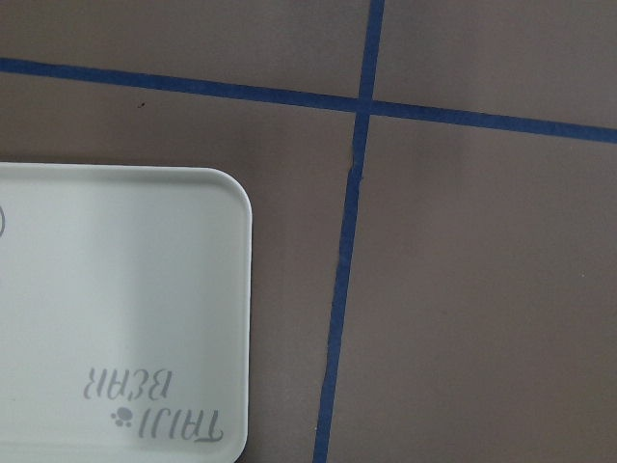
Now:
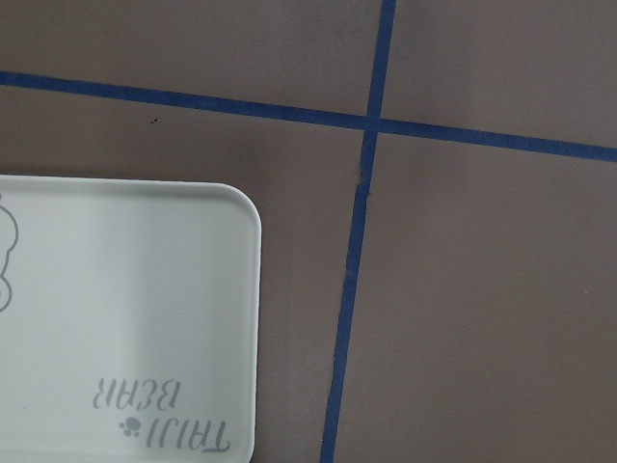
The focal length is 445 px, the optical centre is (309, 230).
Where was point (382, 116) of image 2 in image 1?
[374, 98]
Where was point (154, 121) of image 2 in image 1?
[142, 105]
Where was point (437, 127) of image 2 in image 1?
[430, 109]
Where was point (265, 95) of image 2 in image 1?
[255, 77]
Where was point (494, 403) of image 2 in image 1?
[490, 390]
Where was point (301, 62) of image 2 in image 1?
[291, 43]
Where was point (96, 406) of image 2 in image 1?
[87, 396]
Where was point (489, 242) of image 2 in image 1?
[484, 226]
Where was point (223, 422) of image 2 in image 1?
[215, 411]
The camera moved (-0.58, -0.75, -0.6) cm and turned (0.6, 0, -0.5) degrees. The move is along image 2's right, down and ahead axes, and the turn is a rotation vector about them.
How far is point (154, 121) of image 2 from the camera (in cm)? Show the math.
In image 1: (142, 105)
Lens distortion: small
Corrected for the turn = (142, 105) rotated by (-0.6, 0, 0.5) degrees = (144, 109)
Shift in y = 109 - 121 = -12 px
Pixels from centre = 109 - 230 = -121 px
Depth = (focal length * move down - pixels from centre * move ahead) / shift = (445 * (-0.75) - (-121) * (-0.6)) / (-12) = (-333.75 - 72.6) / (-12) = -406.35 / (-12) = 33.9 cm
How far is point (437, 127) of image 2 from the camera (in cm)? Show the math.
In image 1: (430, 109)
Lens distortion: small
Corrected for the turn = (430, 109) rotated by (-0.6, 0, 0.5) degrees = (431, 115)
Shift in y = 115 - 127 = -12 px
Pixels from centre = 115 - 230 = -115 px
Depth = (focal length * move down - pixels from centre * move ahead) / shift = (445 * (-0.75) - (-115) * (-0.6)) / (-12) = (-333.75 - 69) / (-12) = -402.75 / (-12) = 33.6 cm
